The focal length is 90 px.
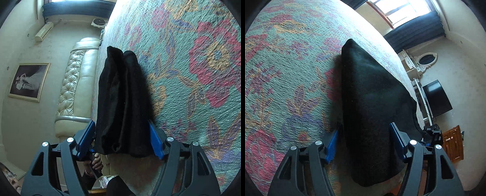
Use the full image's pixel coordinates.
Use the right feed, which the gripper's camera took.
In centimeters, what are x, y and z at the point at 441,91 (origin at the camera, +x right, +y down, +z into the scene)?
(169.6, -21.2, 153.2)

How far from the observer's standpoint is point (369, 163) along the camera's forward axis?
0.293ft

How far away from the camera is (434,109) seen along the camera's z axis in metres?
1.52

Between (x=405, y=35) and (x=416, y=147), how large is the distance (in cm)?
333.5

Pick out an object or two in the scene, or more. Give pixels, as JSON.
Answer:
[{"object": "black knit pants", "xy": [373, 105]}, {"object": "floral quilted bed", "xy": [283, 75]}]

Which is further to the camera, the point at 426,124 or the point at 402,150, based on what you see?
the point at 426,124

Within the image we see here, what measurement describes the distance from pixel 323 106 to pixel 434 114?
6.608 ft

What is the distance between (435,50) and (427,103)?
2091 mm

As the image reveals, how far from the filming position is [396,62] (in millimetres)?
803

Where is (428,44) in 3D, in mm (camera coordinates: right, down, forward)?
(2341, -2131, 2366)

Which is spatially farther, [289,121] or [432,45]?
[432,45]

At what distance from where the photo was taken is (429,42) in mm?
2306

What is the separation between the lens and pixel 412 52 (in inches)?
109.86

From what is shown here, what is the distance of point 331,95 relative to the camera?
13.9 cm

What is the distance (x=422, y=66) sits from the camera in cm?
232.9

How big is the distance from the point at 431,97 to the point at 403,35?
2.16m

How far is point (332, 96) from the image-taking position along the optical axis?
139 millimetres

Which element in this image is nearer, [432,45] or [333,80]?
[333,80]
